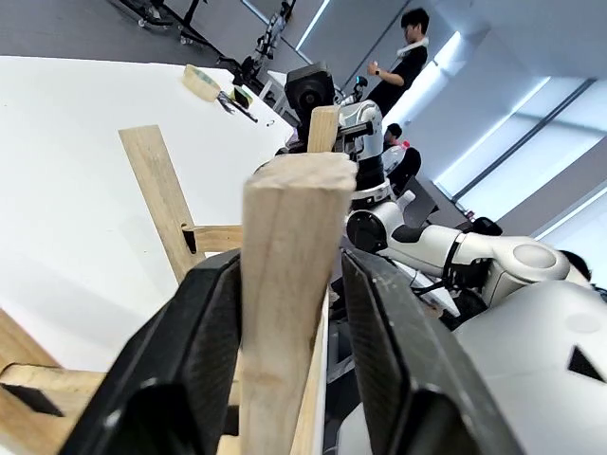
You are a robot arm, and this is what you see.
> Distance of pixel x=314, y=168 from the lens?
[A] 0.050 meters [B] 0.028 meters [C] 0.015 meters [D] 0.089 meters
D
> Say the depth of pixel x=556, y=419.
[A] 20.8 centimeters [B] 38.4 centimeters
A
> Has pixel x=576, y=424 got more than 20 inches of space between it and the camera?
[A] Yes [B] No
B
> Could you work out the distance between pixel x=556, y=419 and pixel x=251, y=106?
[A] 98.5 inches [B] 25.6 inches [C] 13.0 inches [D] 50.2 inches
D
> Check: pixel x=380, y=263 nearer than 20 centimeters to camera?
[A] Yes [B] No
A
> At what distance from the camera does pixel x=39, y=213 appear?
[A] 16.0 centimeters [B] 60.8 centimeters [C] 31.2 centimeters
C
